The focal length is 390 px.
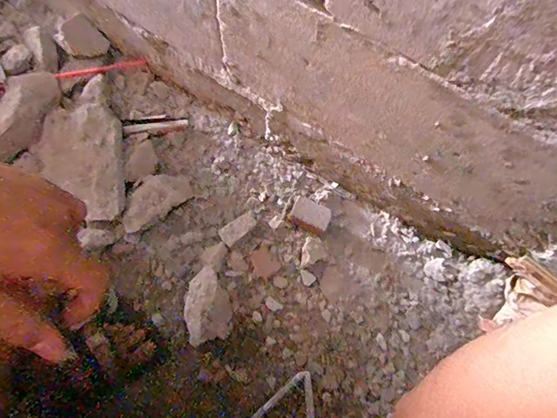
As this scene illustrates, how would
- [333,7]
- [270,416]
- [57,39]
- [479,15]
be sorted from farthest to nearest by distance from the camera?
[57,39] → [270,416] → [333,7] → [479,15]

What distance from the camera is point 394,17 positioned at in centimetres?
31.1

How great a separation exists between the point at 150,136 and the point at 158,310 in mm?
294

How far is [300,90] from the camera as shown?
0.480 meters

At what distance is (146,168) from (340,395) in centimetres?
47.6

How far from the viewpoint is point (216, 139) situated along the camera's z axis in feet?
2.250

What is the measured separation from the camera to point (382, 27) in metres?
0.327

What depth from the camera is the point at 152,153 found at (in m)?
0.656

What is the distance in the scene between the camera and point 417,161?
1.511 ft

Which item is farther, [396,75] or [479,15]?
[396,75]

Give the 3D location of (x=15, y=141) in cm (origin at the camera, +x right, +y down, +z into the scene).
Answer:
(-42.0, -10.8, 61.7)

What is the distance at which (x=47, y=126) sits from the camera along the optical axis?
0.632m

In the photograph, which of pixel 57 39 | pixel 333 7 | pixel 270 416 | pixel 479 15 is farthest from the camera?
pixel 57 39

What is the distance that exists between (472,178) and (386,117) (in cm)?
12.1

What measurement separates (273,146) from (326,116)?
0.213 metres

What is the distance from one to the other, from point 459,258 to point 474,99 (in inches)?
14.70

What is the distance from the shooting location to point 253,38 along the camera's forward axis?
0.441 meters

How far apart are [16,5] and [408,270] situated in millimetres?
849

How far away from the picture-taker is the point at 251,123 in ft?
2.244

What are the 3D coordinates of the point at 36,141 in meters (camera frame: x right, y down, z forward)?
(-0.393, -0.110, 0.630)

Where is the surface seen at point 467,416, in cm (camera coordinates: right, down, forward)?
(10.8, 11.8, 22.0)

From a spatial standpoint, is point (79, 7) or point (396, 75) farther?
point (79, 7)

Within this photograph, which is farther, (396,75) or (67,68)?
(67,68)
